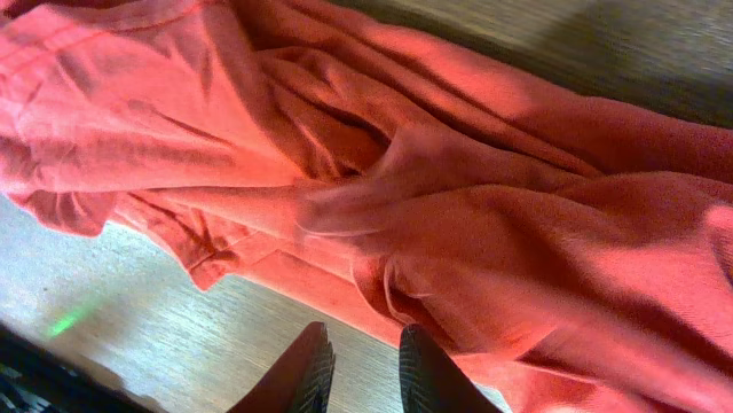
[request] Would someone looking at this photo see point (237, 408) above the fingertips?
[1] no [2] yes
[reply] 1
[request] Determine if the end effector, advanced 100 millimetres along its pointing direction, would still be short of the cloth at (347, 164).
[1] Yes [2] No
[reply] 2
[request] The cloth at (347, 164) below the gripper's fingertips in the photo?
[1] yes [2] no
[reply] 2
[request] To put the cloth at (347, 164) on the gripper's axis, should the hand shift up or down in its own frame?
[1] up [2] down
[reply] 1
